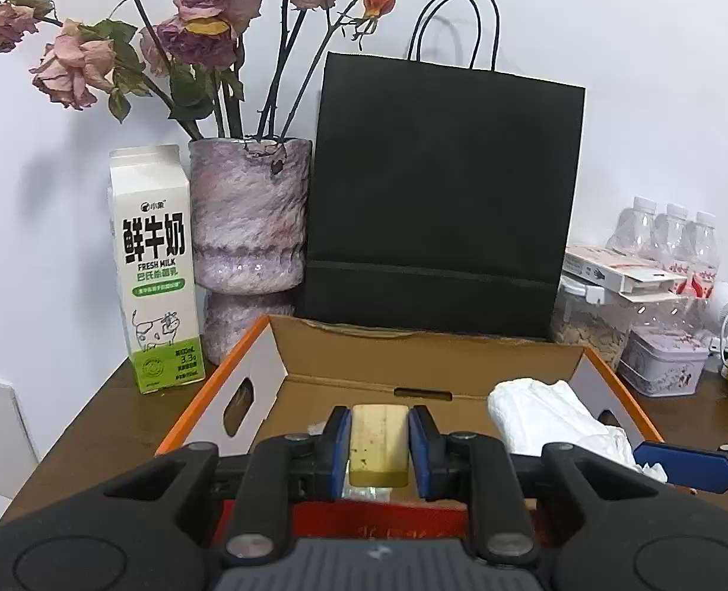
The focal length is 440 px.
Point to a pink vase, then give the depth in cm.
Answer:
(247, 220), 38.8 cm

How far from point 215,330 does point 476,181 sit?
0.300 m

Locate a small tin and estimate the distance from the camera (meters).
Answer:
(663, 357), 0.427 meters

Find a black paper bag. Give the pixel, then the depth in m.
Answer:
[443, 197], 0.400 m

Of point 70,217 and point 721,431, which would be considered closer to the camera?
point 721,431

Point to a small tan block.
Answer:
(378,444)

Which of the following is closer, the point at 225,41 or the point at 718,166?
the point at 225,41

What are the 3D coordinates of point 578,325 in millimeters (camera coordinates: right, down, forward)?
(235, 32, 447)

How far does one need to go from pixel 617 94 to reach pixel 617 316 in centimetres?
28.8

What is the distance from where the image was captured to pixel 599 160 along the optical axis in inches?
19.28

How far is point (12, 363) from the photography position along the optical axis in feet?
1.908

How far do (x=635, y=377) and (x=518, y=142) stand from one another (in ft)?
1.043

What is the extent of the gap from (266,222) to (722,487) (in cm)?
38.7

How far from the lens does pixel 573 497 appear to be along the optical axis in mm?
68

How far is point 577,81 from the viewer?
45.7 centimetres

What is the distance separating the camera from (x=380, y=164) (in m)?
0.393

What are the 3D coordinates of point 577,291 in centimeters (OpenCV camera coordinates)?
(21.9, -0.5, 41.8)

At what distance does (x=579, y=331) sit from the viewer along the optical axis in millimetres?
445

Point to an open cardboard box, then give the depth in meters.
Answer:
[431,361], 0.423 meters

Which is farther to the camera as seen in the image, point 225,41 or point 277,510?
point 225,41

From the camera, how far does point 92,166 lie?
48.7cm

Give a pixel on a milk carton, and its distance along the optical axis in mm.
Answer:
(155, 268), 368 mm

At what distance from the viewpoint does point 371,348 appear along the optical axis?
42.5 cm
